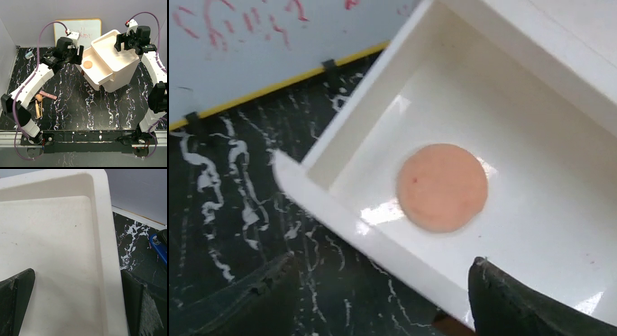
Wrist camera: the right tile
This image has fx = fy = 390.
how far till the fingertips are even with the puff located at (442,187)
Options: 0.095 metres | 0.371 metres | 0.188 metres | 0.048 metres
0.095 metres
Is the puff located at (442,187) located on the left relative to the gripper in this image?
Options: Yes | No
No
